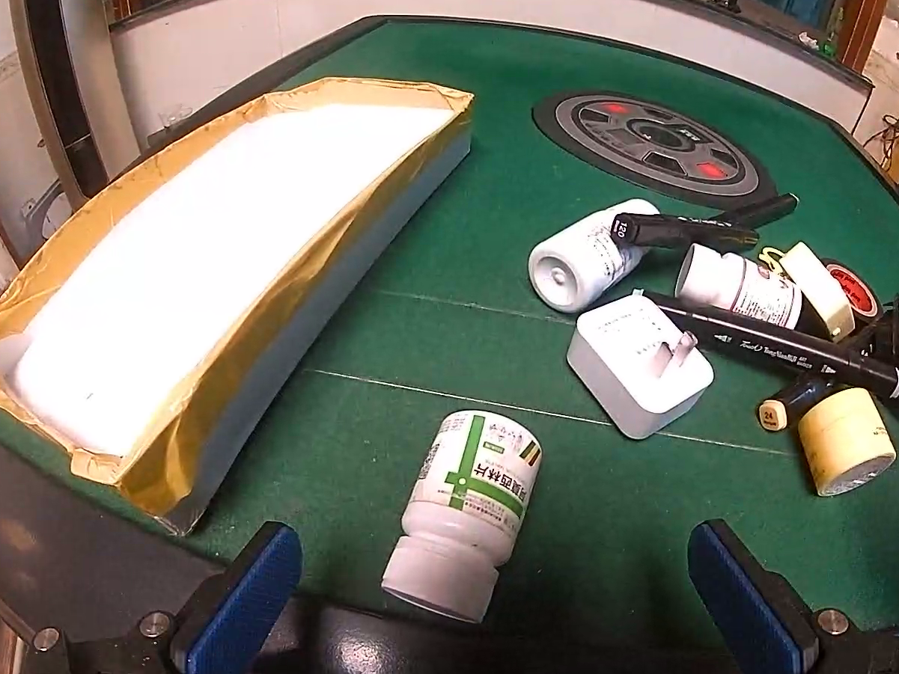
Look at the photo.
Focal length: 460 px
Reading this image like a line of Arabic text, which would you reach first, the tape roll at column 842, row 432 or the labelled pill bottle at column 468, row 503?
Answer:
the tape roll
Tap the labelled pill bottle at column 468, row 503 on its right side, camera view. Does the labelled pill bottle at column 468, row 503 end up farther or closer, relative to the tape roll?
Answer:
farther
